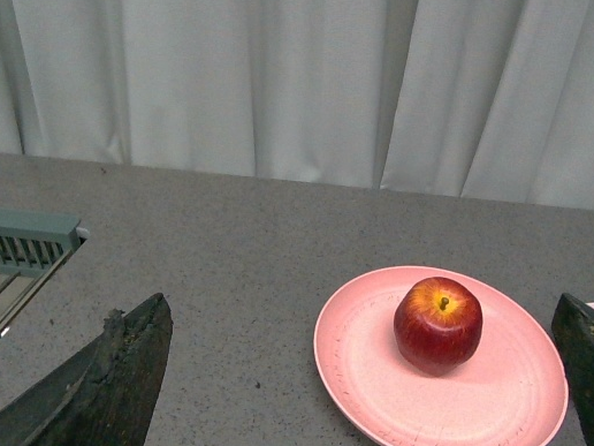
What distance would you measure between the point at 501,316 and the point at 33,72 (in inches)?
28.93

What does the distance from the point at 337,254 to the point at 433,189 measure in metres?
0.233

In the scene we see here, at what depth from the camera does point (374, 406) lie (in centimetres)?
39.4

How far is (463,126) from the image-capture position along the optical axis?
66.0cm

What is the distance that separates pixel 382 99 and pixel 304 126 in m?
0.124

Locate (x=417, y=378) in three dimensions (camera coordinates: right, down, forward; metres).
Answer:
(0.111, 0.143, 0.418)

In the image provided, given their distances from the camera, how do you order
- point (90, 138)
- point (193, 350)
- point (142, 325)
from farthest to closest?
1. point (90, 138)
2. point (193, 350)
3. point (142, 325)

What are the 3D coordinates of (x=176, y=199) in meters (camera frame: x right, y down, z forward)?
(-0.178, -0.034, 0.689)

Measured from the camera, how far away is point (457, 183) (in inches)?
28.02

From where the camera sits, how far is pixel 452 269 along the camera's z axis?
0.566 meters

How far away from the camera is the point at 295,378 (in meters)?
0.424

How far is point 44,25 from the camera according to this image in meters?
0.669

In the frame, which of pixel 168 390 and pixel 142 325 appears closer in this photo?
pixel 142 325

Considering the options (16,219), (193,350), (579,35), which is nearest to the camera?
(193,350)

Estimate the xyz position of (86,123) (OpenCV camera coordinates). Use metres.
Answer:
(-0.343, -0.162, 0.761)

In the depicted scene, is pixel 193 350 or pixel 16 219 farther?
pixel 16 219

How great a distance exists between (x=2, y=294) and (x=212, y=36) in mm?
447

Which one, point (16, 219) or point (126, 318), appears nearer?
point (126, 318)

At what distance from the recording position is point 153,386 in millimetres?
91

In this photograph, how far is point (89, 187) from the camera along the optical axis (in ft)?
2.347

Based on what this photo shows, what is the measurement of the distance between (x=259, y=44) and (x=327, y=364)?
1.499ft

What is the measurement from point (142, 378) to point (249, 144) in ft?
2.189

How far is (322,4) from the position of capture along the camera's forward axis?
0.601 meters
